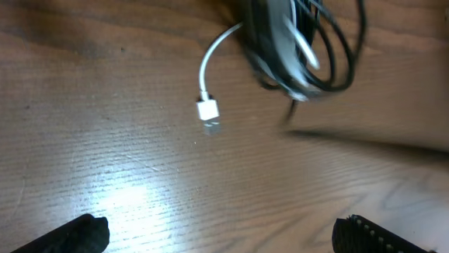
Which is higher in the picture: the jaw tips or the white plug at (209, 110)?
In the picture, the white plug at (209, 110) appears higher than the jaw tips.
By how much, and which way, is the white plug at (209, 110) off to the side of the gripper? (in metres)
Approximately 0.010m to the left.
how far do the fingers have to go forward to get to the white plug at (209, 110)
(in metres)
0.124m or so.
